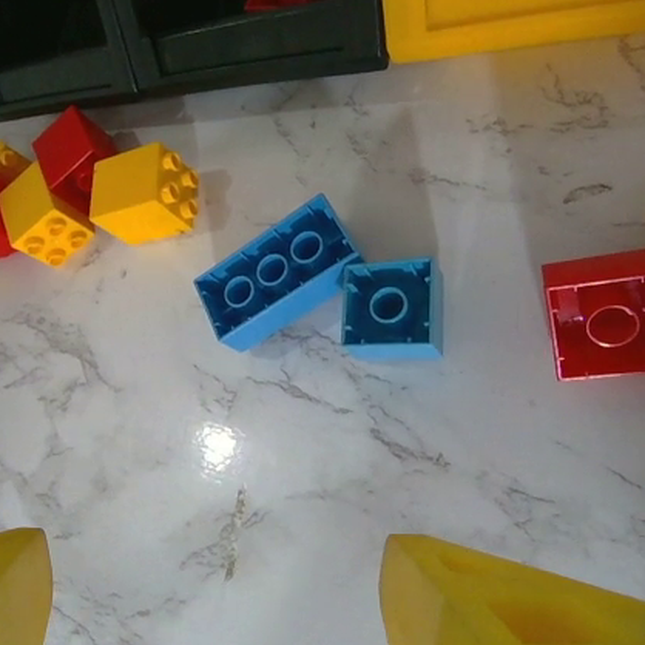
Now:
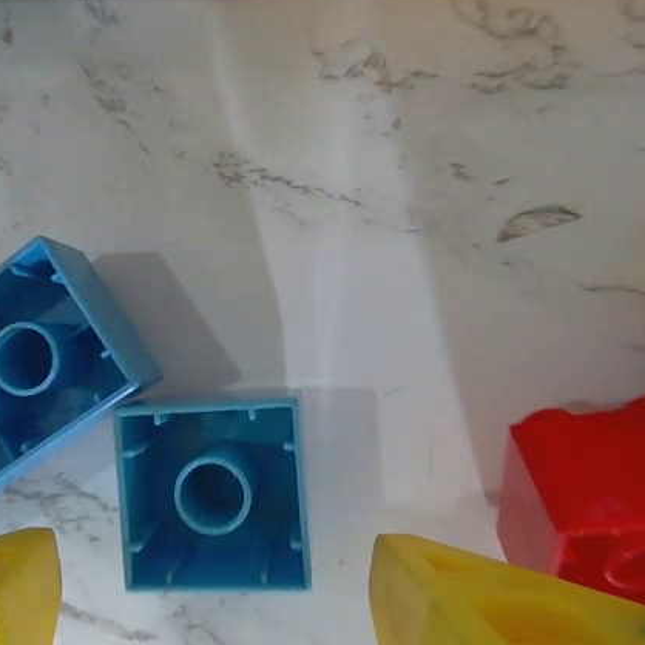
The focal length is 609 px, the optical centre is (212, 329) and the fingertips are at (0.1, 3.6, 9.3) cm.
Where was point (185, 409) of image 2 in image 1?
[380, 266]
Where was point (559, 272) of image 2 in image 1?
[598, 217]
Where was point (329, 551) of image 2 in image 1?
[453, 365]
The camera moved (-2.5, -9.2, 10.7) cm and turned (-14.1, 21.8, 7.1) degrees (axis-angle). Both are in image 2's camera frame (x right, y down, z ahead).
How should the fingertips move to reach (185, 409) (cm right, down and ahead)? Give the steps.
Same point in image 1: (380, 266)
Lens distortion: small
Corrected for the turn = (380, 266) rotated by (14.1, -21.8, -7.1) degrees = (127, 103)
Parallax in y = 103 − 409 = -306 px
Pixels from centre = 103 − 329 = -226 px
Depth = (focal length × move down − pixels from centre × move ahead) ÷ parallax = (609 × (-9.2) − (-226) × 10.7) ÷ (-306) = (-5602.8 − (-2418.2)) ÷ (-306) = -3184.6 ÷ (-306) = 10.4 cm
Right of the camera = (x − centre x) × depth ÷ focal length = (185 − 212) × 10.4 ÷ 609 = -0.5 cm
Down from the camera = (y − centre y) × depth ÷ focal length = (409 − 329) × 10.4 ÷ 609 = 1.4 cm
From the fingertips = (right, down, depth) − fingertips = (-0.5, 1.4, 10.4) − (0.1, 3.6, 9.3) = (-0.6, -2.2, 1.1) cm
Between the fingers? no
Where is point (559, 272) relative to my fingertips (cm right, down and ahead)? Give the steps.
Same point in image 1: (598, 217)
Lens distortion: small
Corrected for the turn = (598, 217) rotated by (14.1, -21.8, -7.1) degrees = (319, 48)
Parallax in x = 319 − 559 = -240 px
Pixels from centre = 319 − 212 = 107 px
Depth = (focal length × move right − pixels from centre × move ahead) ÷ parallax = (609 × (-2.5) − 107 × 10.7) ÷ (-240) = (-1522.5 − 1144.9) ÷ (-240) = -2667.4 ÷ (-240) = 11.1 cm
Right of the camera = (x − centre x) × depth ÷ focal length = (559 − 212) × 11.1 ÷ 609 = 6.3 cm
Down from the camera = (y − centre y) × depth ÷ focal length = (272 − 329) × 11.1 ÷ 609 = -1.0 cm
From the fingertips = (right, down, depth) − fingertips = (6.3, -1.0, 11.1) − (0.1, 3.6, 9.3) = (6.2, -4.6, 1.8) cm
Between the fingers? no
